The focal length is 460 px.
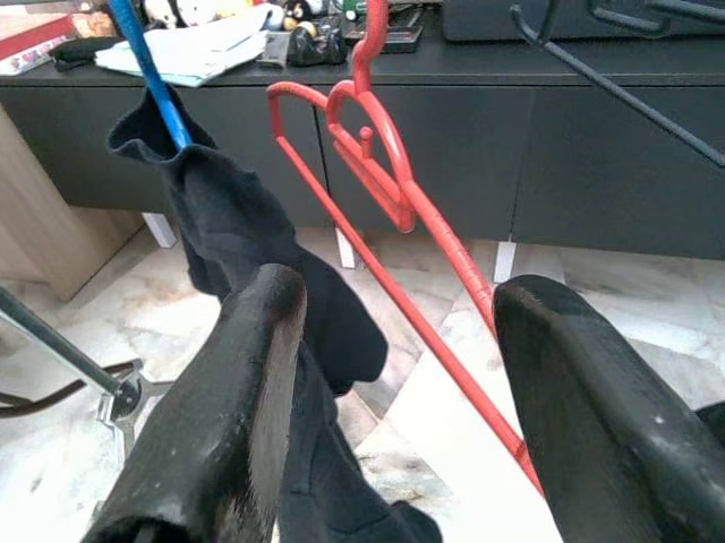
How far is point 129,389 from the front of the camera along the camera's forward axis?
2.528 ft

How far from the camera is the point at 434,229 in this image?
0.555 ft

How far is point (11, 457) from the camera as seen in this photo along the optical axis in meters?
0.904

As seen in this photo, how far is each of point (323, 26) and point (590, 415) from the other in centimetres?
88.0

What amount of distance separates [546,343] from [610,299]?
1.162 metres

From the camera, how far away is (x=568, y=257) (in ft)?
3.953

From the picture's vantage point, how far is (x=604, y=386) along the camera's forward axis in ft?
0.207

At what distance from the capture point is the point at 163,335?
1.124m

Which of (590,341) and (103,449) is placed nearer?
(590,341)

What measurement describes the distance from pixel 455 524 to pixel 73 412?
80.8 centimetres

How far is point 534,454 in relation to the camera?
8.6cm

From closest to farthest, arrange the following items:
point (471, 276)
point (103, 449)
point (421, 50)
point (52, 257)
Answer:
point (471, 276)
point (421, 50)
point (103, 449)
point (52, 257)

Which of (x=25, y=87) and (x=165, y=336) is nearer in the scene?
(x=25, y=87)

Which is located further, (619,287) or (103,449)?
(619,287)

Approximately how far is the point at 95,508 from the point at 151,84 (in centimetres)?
86.1

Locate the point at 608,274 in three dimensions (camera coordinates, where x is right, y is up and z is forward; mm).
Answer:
(608, -6, 1153)

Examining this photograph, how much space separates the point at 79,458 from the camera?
0.895 m

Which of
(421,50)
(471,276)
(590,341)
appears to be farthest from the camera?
(421,50)

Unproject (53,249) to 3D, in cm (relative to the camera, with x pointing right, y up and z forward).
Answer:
(-83.1, 6.0, 121.1)

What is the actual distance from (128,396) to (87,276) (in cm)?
71.4

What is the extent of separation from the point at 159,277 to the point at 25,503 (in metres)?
0.598

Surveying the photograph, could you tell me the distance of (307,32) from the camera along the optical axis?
0.794 m

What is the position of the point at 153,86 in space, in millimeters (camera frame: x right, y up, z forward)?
(-121, 105, 259)
